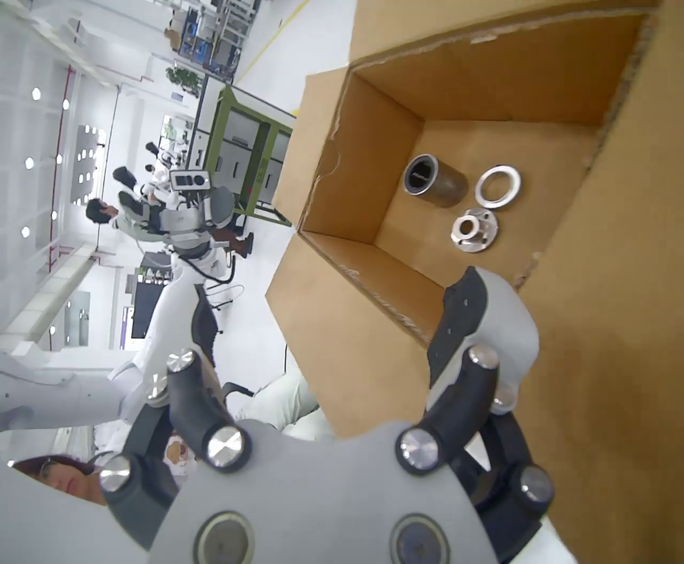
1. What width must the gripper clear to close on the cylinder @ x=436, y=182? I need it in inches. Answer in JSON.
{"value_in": 1.9}
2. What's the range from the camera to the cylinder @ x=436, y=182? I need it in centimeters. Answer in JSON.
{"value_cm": 30.1}
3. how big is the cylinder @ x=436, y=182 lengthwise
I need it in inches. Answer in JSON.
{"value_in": 3.4}
